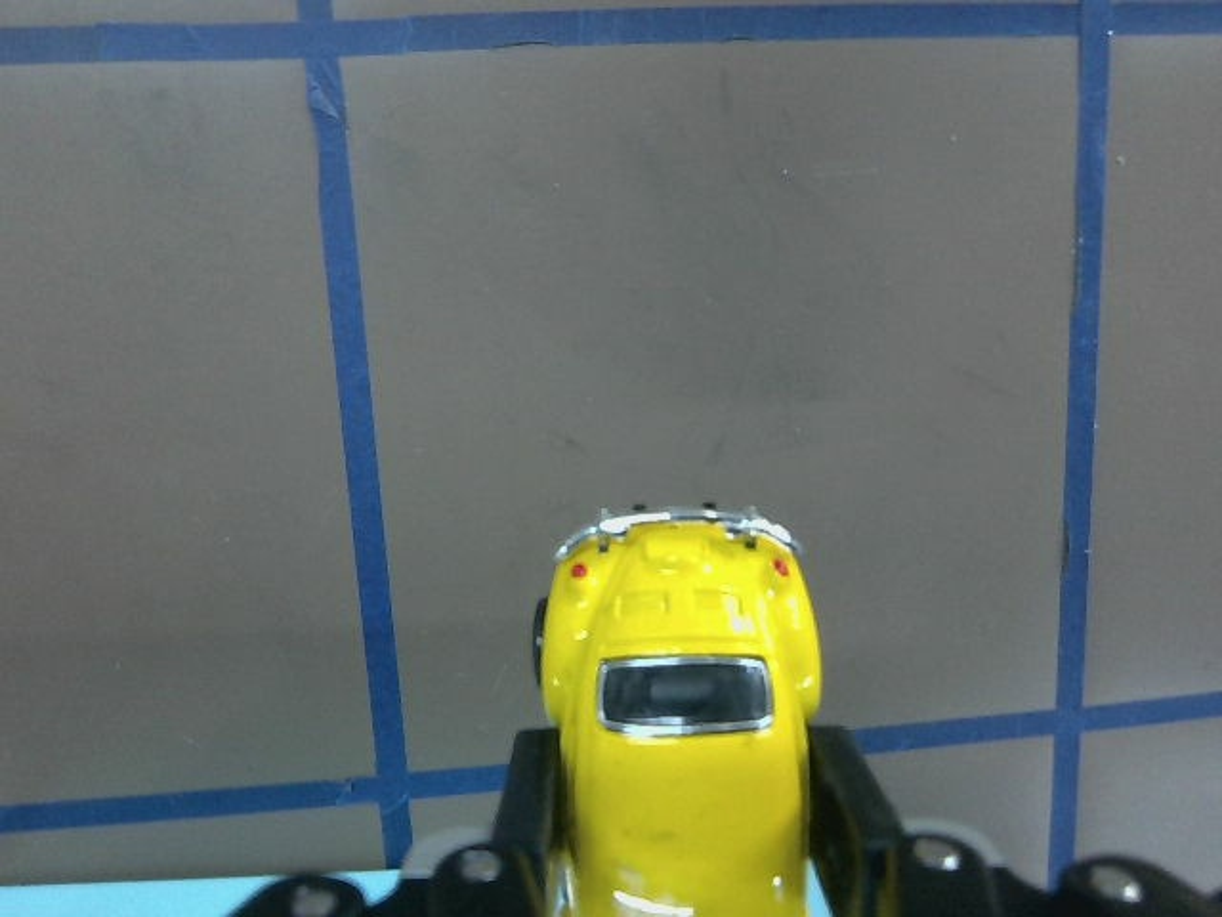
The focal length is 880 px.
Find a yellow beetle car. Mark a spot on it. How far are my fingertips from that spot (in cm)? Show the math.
Where the fingertips would meet: at (682, 784), depth: about 16.0 cm
Yellow beetle car: at (676, 635), depth: about 13.3 cm
Forward = object depth - fingertip depth = 13.3 - 16.0 = -2.7 cm
Right of the fingertips: about -0.3 cm
Down from the fingertips: about -3.3 cm
Straight-line distance = sqrt(forward^2 + right^2 + down^2) = sqrt((-2.7)^2 + (-0.3)^2 + (-3.3)^2) = 4.3 cm
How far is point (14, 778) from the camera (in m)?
0.29
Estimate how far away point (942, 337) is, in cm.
29.1
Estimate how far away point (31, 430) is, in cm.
27.2
